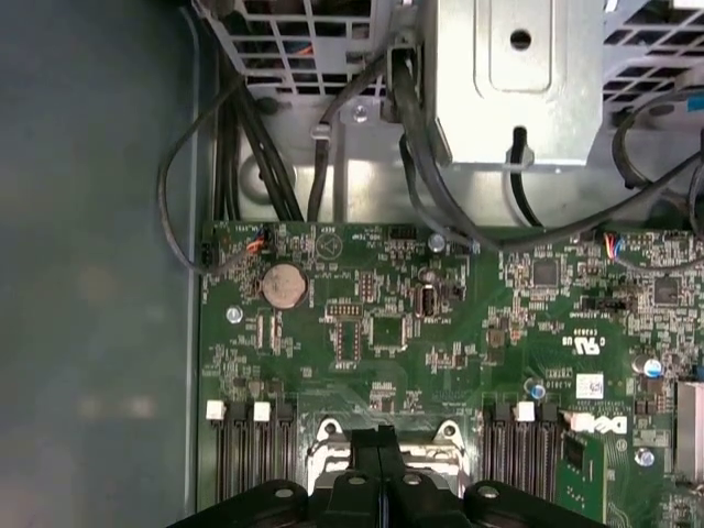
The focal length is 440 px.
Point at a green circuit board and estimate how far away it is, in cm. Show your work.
Pixel: (355, 325)
Edges: (200, 363), (677, 383)
Span in the image = √((677 − 200)² + (383 − 363)²) = 477 px
Real span ≈ 22.6 cm
Depth = focal length × real span ÷ span in the image = 440 × 22.6 ÷ 477 = 20.8 cm
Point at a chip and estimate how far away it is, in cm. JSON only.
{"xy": [546, 274], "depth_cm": 20.5}
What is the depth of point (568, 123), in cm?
12.4
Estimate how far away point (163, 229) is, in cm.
17.0
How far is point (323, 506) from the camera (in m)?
0.102
